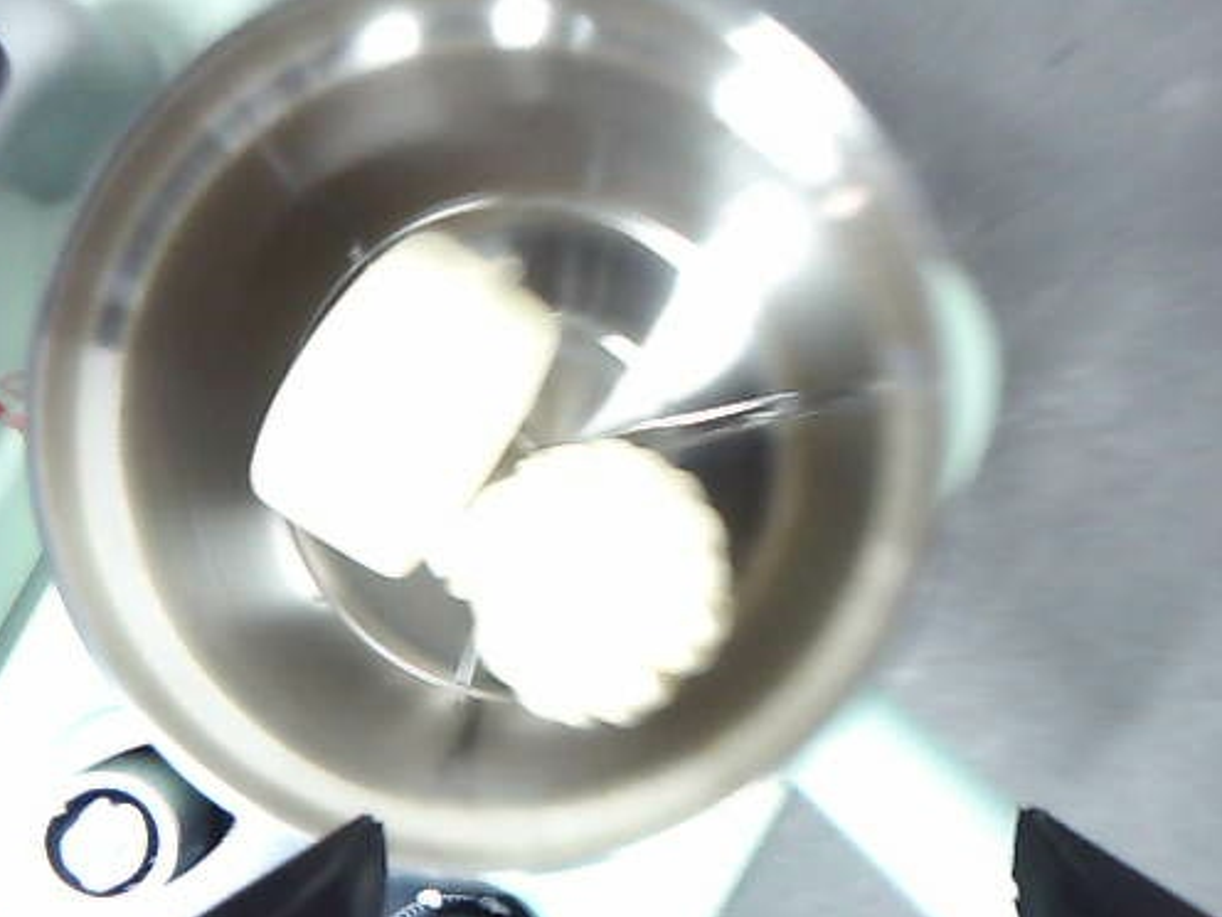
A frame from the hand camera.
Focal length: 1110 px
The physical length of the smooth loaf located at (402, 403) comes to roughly 63 millimetres.
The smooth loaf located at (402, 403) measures 39 millimetres across.
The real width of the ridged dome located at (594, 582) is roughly 54 millimetres.
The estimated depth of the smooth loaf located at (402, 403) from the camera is 192 millimetres.
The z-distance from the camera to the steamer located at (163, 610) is 192 millimetres.
